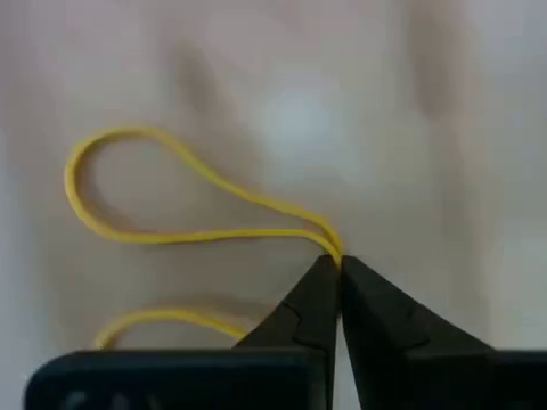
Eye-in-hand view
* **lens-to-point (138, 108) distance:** 0.078 metres
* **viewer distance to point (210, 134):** 0.081 metres
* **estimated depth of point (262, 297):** 0.089 metres
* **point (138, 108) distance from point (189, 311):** 0.045 metres
